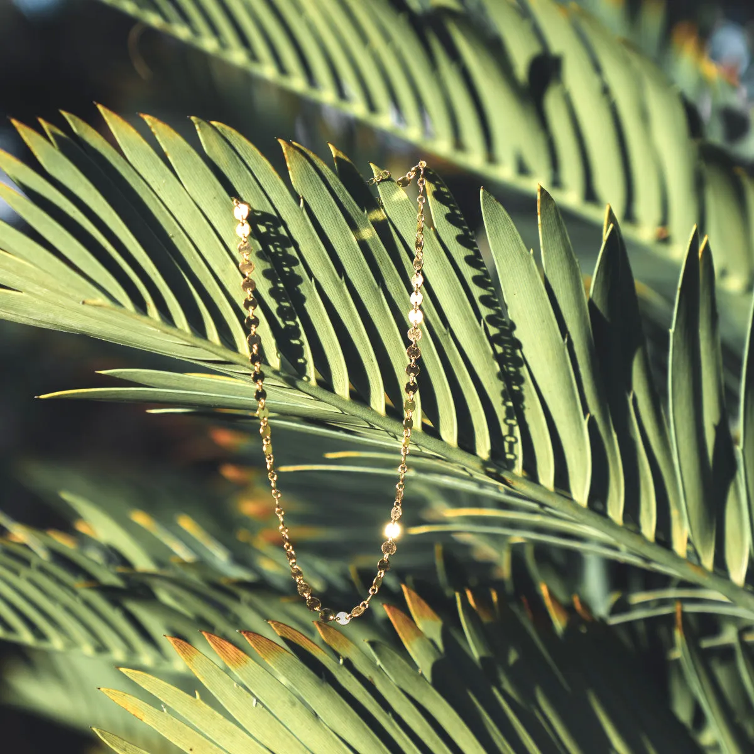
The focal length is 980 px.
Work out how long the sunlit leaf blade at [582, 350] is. About 13.2 centimetres.
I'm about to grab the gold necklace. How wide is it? About 6.0 centimetres.
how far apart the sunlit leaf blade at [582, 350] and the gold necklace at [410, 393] About 6.9 centimetres.
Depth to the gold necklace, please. About 37.3 centimetres.
